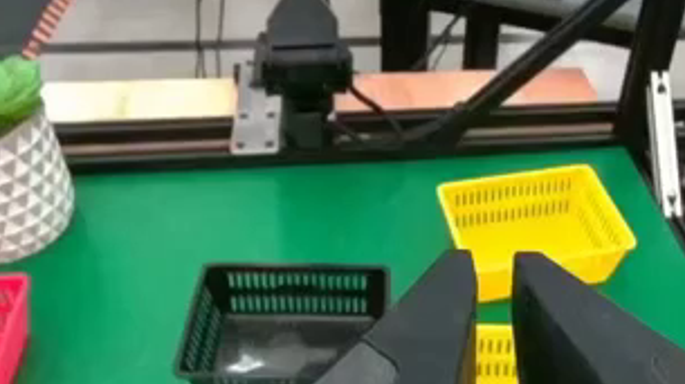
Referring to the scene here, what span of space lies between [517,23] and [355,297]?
538mm

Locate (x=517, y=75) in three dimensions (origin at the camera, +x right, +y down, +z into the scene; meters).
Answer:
(0.183, -0.121, 0.738)

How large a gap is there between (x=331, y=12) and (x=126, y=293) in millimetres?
320

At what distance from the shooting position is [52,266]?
692 mm

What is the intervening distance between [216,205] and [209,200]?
1.1 cm

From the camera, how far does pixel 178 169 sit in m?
0.79

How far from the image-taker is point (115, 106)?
0.87 meters

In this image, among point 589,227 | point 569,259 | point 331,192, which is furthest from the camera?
point 331,192

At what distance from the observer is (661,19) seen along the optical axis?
69.3 cm

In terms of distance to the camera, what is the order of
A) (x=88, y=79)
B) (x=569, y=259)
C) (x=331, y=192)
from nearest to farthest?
1. (x=569, y=259)
2. (x=331, y=192)
3. (x=88, y=79)

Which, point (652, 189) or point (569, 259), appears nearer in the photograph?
point (569, 259)

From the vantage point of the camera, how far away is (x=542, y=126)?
818mm

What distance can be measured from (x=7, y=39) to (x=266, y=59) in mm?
2274

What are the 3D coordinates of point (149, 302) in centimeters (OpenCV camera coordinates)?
(-16.4, 9.4, 65.4)

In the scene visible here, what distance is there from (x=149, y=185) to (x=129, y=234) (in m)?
0.07

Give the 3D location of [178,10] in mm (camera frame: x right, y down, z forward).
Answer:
(-614, -694, 2827)

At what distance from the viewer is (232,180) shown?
30.52 inches

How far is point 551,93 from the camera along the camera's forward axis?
0.88m

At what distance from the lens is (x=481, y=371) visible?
0.57 meters

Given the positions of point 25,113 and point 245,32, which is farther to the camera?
point 245,32

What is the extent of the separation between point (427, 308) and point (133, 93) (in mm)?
854

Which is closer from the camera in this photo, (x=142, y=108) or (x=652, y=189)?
(x=652, y=189)

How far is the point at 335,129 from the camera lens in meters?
0.80
